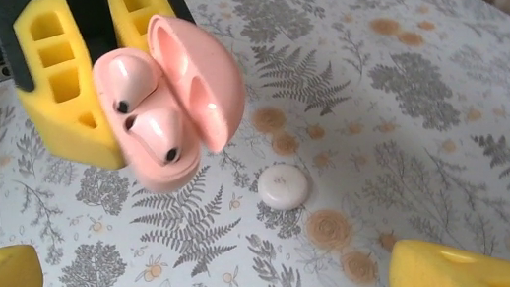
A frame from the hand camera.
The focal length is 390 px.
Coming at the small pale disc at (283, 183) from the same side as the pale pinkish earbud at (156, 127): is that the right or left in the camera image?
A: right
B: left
B
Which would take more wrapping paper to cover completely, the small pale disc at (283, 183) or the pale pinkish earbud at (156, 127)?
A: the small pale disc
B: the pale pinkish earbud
A
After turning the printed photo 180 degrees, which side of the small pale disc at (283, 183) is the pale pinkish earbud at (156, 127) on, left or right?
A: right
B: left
A
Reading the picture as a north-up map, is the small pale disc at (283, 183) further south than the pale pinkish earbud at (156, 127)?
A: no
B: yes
B
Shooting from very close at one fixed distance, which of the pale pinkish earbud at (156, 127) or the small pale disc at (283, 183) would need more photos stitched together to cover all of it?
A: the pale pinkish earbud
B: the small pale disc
B
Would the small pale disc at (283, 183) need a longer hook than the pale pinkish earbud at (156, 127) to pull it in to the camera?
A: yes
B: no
A
